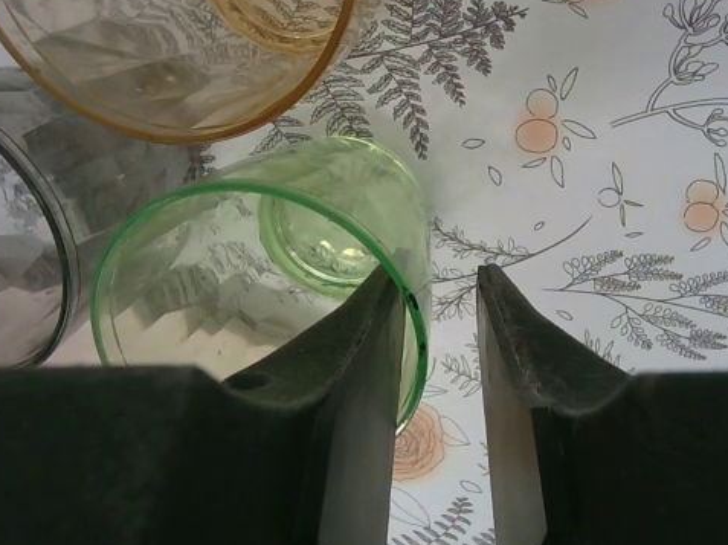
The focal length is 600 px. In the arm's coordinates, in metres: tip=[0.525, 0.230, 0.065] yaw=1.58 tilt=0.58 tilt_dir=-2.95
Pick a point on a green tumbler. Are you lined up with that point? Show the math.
Green tumbler: at (246, 255)
Spot straight below the gripper: (460, 211)
Gap right in the image ≈ -0.059 m
Gap up in the image ≈ -0.006 m
Image right, in the arm's axes = (cos(yaw), sin(yaw)) = (cos(1.58), sin(1.58)) = (-0.009, 1.000)
Image up, in the arm's axes = (-sin(yaw), cos(yaw)) = (-1.000, -0.009)
Move = gap right × image right + gap up × image up = -0.059 × (-0.009, 1.000) + (-0.006) × (-1.000, -0.009) = (0.007, -0.059) m
New position = tip + move = (0.525, 0.230) + (0.007, -0.059) = (0.532, 0.171) m
Length of the move = √(0.007² + (-0.059)²) = 0.059 m
Lined up (within 0.02 m)? 0.059 ≥ 0.02, so no
